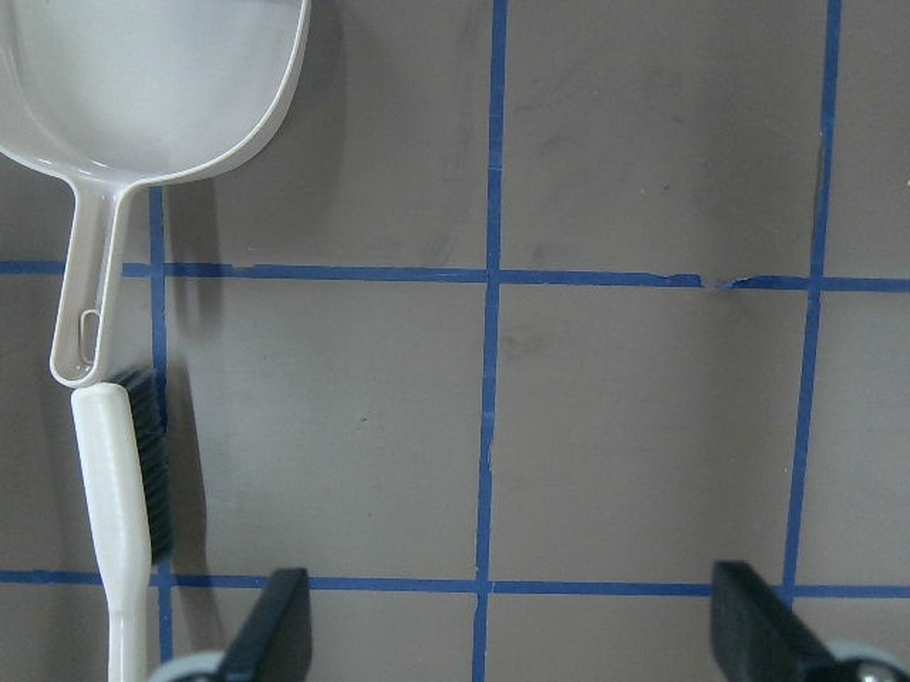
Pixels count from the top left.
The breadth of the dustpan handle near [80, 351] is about 3.3 cm.
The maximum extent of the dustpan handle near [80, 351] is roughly 13.3 cm.
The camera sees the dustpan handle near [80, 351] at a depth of 42.7 cm.
